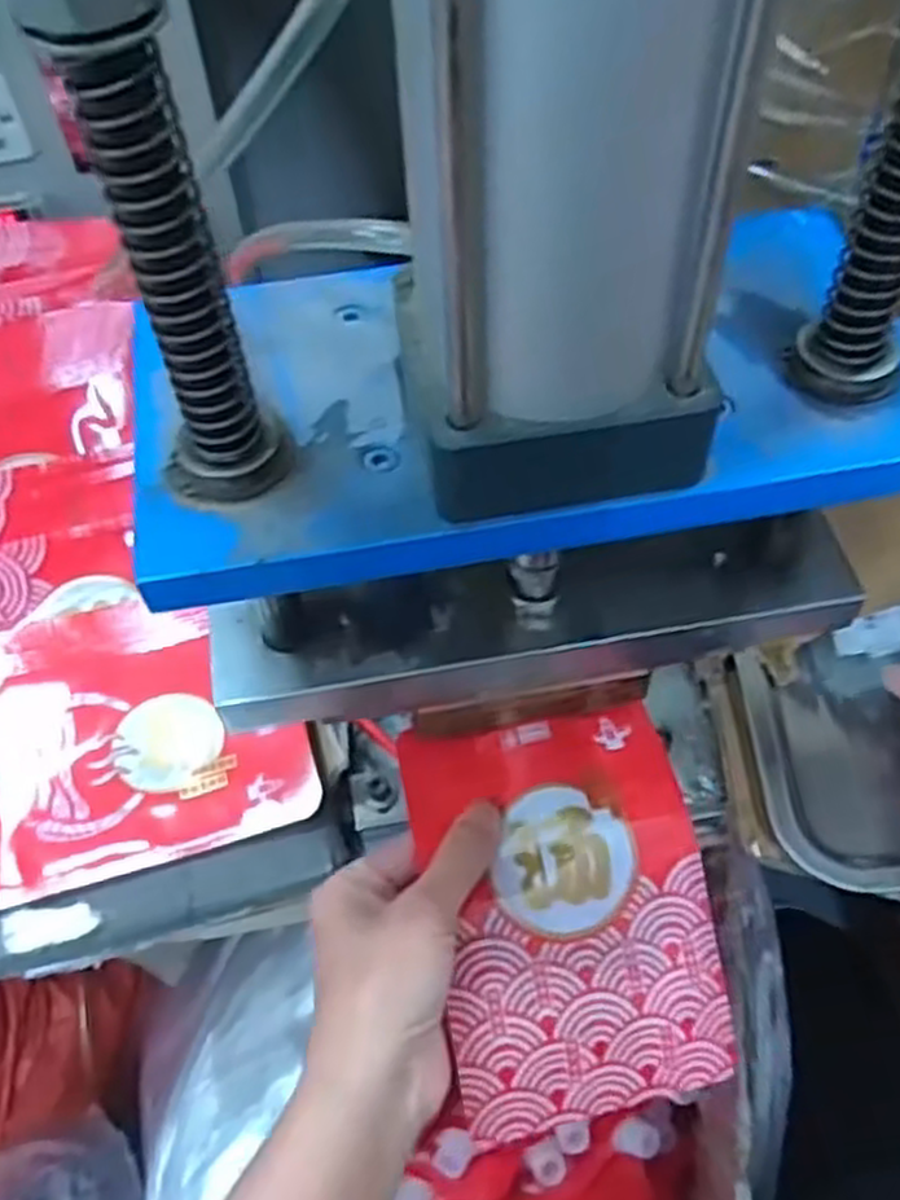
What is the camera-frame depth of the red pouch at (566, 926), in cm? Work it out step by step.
Opposite edges: (538, 721), (601, 1118)
Real size across the view ≈ 16.5 cm
Size in the image = sqrt((601 - 538)^2 + (1118 - 721)^2) = 402 px
Focal length ≈ 940 px
Distance = focal length * real size / size in the image = 940 * 16.5 / 402 = 38.6 cm
